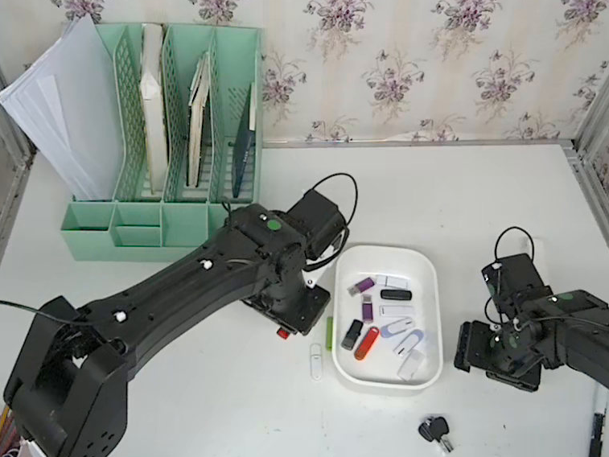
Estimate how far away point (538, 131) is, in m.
1.271
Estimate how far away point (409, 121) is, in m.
1.239
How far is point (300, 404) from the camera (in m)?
0.899
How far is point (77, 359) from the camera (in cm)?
51.4
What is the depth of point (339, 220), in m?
0.707
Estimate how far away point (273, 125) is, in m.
1.244
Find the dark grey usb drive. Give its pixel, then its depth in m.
(354, 328), 0.955 m
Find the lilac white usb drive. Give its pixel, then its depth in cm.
(403, 348), 93.1 cm
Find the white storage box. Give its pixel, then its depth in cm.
(387, 323), 96.3 cm
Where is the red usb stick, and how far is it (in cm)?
(362, 349), 93.6 cm
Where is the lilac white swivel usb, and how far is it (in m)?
(388, 330), 0.956 m
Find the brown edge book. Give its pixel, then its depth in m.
(198, 108), 0.998 m
